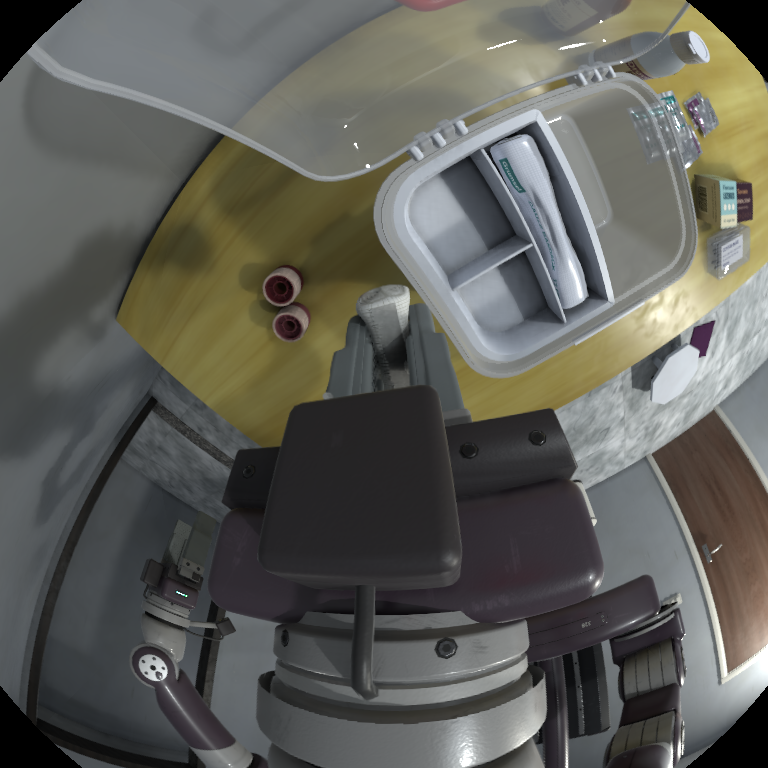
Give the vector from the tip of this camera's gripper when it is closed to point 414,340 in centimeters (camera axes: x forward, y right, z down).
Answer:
(-3.4, 0.8, 1.0)

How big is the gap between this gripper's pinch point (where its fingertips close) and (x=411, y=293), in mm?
133

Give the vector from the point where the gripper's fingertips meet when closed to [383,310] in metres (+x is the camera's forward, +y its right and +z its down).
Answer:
(-0.028, -0.005, -0.004)

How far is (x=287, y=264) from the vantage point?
0.835 feet

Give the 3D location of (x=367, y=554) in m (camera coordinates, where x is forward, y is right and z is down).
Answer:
(0.035, -0.002, 0.023)

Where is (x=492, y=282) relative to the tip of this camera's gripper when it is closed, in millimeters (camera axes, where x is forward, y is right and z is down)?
(38, 73, -45)

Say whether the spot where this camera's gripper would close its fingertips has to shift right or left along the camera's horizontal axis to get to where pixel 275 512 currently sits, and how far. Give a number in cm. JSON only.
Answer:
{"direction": "left", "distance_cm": 2.2}

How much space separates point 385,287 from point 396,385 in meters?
0.05

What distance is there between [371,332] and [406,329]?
0.02 meters

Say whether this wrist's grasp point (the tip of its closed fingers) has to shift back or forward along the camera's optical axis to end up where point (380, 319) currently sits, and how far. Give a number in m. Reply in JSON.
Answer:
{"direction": "back", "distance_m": 0.025}

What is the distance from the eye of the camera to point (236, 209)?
0.22 meters

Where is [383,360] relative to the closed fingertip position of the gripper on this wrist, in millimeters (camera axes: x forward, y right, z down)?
(-10, -5, 17)

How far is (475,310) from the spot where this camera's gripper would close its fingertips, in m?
0.09

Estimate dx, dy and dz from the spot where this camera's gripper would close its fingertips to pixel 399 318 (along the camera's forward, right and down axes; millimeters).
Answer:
(-24, 2, -1)

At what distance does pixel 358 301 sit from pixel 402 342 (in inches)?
1.15

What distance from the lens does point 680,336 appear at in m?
1.02

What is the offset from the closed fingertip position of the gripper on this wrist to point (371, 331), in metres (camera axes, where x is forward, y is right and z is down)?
(-0.019, -0.011, 0.004)

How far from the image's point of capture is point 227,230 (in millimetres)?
229

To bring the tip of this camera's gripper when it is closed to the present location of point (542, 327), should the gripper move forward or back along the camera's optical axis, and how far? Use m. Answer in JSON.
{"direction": "forward", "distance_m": 0.039}

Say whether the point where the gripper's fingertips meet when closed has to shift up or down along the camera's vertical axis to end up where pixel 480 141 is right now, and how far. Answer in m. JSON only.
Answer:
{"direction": "up", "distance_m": 0.100}
